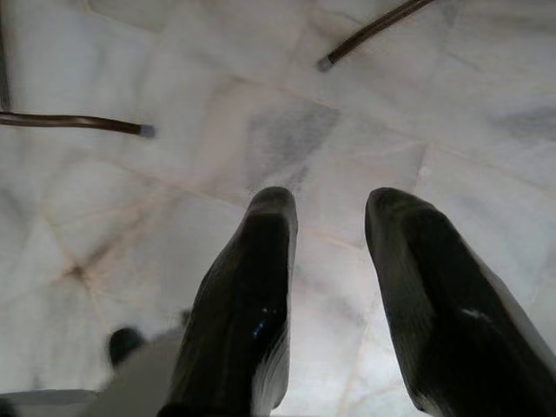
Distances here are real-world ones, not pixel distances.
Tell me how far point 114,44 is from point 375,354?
0.88 m

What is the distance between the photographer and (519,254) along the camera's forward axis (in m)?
0.65

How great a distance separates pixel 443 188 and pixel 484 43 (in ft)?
1.30

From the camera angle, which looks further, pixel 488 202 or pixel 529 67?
pixel 529 67

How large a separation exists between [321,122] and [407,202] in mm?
649

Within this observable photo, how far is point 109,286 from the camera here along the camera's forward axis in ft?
2.20

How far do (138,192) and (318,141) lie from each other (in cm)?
37.2

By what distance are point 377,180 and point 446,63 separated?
0.32m

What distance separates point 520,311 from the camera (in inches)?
2.42

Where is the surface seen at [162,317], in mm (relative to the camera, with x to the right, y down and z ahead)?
(-216, 209, 656)

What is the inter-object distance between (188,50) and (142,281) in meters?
0.52

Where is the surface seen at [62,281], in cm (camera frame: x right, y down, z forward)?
(-41.4, 14.7, 67.4)

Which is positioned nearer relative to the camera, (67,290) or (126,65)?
(67,290)

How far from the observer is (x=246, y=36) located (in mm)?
790

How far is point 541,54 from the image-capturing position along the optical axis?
32.41 inches

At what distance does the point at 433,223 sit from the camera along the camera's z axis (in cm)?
7.0

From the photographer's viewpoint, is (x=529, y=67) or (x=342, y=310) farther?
(x=529, y=67)

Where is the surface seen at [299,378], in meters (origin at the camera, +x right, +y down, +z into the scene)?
(0.036, 0.308, 0.625)

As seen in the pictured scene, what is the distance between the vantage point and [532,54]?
82.1 centimetres

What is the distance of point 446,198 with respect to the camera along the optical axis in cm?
66.9

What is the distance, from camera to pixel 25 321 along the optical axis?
665mm
